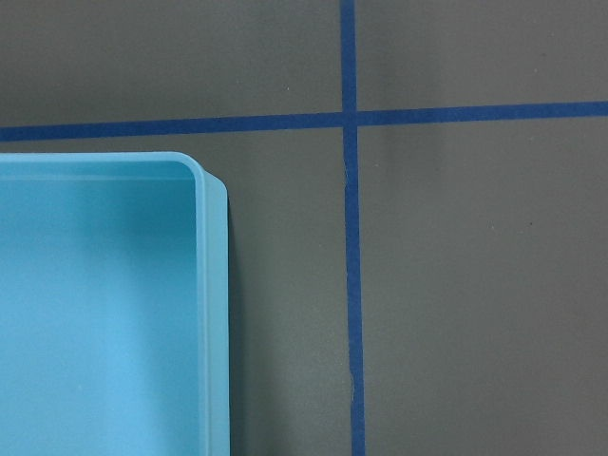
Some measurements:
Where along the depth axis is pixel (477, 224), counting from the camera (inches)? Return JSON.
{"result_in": 12.4}
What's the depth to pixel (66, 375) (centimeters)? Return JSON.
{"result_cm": 32.6}
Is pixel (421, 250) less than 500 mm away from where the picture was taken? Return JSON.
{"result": true}
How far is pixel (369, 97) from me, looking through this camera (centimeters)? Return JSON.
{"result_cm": 31.0}
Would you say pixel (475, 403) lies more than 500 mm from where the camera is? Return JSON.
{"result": false}
